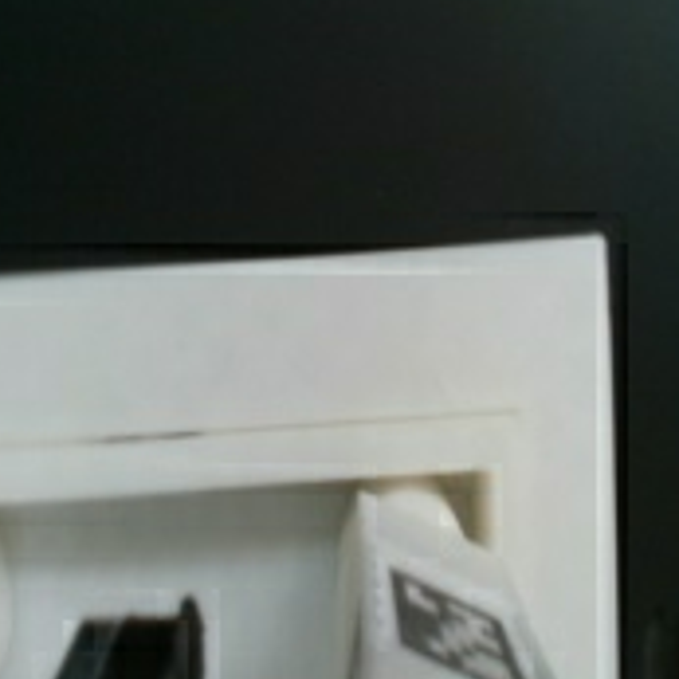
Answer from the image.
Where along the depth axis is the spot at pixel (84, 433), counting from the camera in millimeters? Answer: about 133 mm
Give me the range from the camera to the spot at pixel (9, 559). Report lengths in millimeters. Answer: about 160 mm
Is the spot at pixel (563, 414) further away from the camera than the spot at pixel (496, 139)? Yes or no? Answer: no
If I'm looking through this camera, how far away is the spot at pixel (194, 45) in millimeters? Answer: about 159 mm
